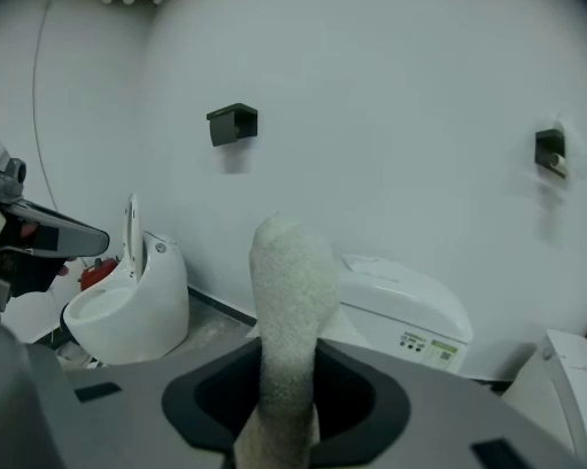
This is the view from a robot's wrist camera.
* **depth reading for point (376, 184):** 49.7 centimetres
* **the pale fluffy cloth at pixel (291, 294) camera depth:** 9.5 centimetres
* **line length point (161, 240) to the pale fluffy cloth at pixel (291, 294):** 84.1 centimetres
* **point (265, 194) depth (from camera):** 66.8 centimetres
